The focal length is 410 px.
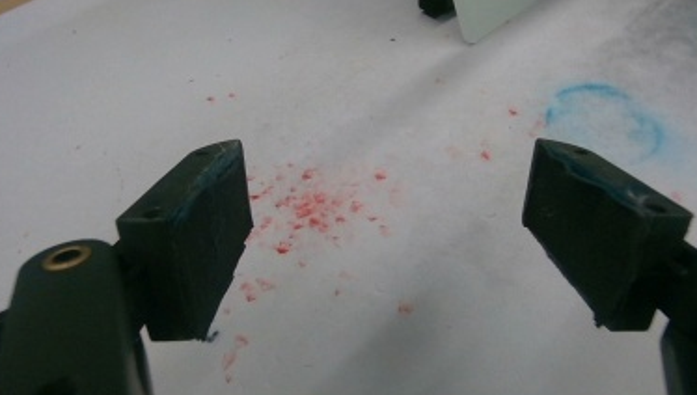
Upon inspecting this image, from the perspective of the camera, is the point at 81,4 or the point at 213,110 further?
the point at 81,4

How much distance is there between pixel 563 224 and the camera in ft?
0.305

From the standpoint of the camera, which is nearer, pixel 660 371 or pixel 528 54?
pixel 660 371

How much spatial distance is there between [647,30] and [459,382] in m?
0.201

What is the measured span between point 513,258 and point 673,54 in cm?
13.9

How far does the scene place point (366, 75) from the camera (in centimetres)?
21.5

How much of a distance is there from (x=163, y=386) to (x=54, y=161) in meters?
0.145

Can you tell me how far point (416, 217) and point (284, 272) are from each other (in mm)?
56

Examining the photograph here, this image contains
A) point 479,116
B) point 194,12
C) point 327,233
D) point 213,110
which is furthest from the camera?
point 194,12

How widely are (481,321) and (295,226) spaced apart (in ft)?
0.264

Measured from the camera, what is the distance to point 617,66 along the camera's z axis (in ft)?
0.615

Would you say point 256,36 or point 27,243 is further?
point 256,36

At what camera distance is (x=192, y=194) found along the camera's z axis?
0.080m

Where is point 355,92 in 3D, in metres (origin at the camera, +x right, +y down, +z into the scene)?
(0.004, -0.054, 0.208)

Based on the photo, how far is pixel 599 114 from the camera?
0.569ft

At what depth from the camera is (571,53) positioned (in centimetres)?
19.8

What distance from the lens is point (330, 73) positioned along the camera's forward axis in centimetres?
22.0

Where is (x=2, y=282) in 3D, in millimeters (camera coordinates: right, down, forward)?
(-146, 36, 177)

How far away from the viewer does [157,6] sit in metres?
0.299

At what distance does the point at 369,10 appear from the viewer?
0.819 ft

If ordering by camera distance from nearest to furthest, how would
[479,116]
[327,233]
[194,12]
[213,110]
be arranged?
[327,233], [479,116], [213,110], [194,12]

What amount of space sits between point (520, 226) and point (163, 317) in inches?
4.88

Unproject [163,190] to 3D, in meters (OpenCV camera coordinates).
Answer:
(-0.037, -0.001, 0.082)
